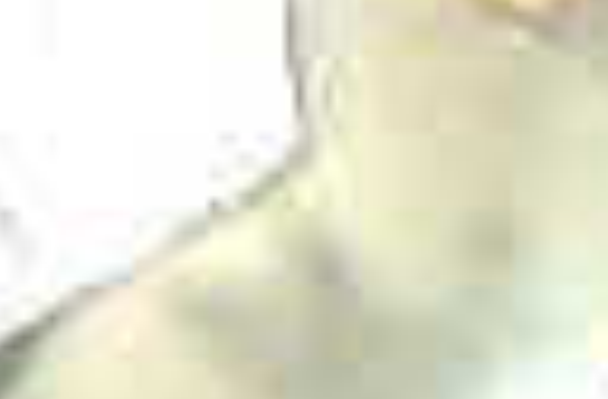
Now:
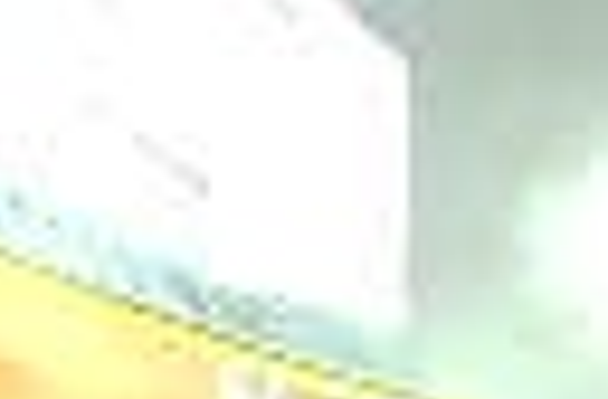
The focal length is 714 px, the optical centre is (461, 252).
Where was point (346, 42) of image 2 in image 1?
out of view
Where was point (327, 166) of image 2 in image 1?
out of view
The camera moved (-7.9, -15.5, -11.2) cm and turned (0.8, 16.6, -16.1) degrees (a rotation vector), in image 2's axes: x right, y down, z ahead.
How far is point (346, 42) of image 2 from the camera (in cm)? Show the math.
Same point in image 1: out of view, so can't triangulate
Depth: about 30.9 cm
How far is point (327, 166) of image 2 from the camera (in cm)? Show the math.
Same point in image 1: out of view, so can't triangulate
Depth: about 30.6 cm
